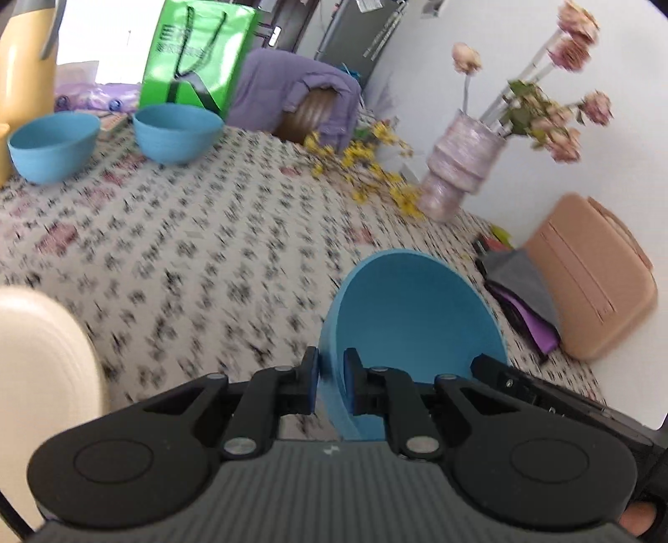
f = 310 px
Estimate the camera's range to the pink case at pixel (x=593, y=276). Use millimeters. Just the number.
435
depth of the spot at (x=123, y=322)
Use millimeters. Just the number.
221
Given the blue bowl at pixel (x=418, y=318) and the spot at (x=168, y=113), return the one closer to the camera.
blue bowl at pixel (x=418, y=318)
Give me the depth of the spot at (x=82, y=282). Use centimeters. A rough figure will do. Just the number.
22
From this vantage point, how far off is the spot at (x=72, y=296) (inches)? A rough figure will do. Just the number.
8
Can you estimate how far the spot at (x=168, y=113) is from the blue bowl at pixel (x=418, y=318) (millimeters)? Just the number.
512
